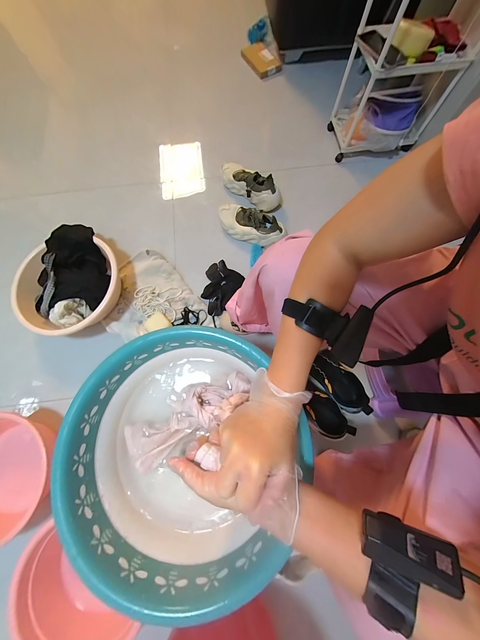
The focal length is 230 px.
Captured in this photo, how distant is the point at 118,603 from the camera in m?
0.32

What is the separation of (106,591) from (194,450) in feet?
0.71

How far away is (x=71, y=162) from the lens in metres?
1.50

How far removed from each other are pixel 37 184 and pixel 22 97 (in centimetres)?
48.8

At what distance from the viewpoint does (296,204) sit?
3.620 ft

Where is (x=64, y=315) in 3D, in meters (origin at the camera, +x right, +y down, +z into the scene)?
(-0.515, -0.017, 0.704)

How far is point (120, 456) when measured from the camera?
43.8 centimetres

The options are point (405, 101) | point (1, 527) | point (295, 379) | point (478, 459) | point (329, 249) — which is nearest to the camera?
point (329, 249)

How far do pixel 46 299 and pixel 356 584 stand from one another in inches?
35.17

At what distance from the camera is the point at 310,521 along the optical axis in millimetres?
250

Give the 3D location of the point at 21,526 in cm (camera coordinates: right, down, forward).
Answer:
(-54.9, 51.8, 63.2)

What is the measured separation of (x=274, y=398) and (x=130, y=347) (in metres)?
0.25

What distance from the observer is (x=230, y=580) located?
1.063 feet

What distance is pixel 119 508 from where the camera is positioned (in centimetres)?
39.6

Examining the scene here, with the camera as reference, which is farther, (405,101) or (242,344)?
(405,101)

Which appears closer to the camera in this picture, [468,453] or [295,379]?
[295,379]

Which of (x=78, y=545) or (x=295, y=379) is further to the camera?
(x=78, y=545)

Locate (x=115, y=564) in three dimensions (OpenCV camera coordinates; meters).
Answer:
(-0.170, 0.334, 0.343)

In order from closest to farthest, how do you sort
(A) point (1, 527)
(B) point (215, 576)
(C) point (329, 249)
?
(C) point (329, 249) < (B) point (215, 576) < (A) point (1, 527)

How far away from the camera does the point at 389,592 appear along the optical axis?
0.21 meters

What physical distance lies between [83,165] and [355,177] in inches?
65.91

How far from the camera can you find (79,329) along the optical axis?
70.8cm

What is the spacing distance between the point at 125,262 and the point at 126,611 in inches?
31.88
